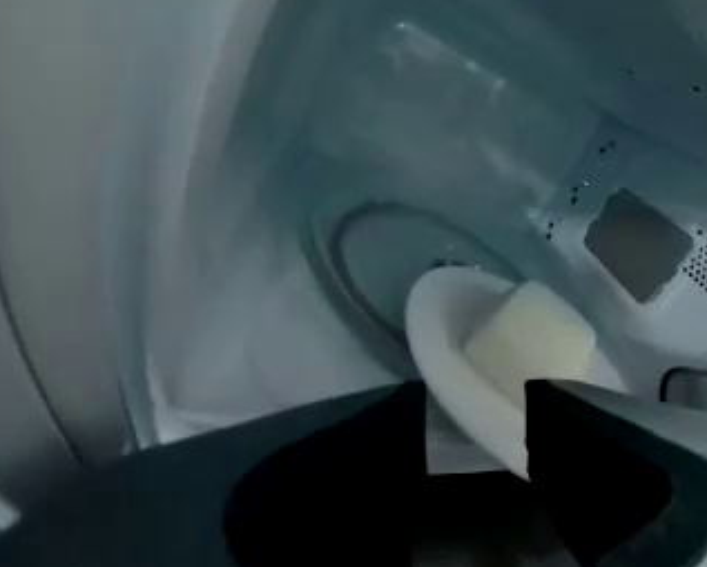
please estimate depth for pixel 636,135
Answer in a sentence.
The camera is separated from pixel 636,135 by 22cm.
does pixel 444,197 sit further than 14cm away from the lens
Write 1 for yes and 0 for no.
1
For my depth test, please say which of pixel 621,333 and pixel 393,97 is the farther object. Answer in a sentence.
Seen from the camera, of pixel 621,333 and pixel 393,97 the further one is pixel 393,97.
